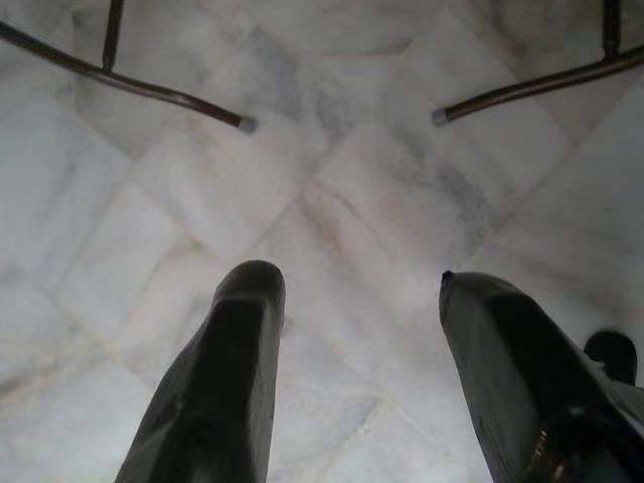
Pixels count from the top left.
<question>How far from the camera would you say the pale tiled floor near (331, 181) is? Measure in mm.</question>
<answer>698 mm</answer>
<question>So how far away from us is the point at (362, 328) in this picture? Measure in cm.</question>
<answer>66.7 cm</answer>
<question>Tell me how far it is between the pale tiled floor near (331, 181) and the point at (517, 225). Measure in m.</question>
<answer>0.308 m</answer>
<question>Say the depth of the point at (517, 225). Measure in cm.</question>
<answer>65.0 cm</answer>
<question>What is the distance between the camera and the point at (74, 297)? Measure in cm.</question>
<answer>76.0 cm</answer>
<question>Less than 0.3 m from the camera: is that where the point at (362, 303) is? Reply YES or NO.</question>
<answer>NO</answer>
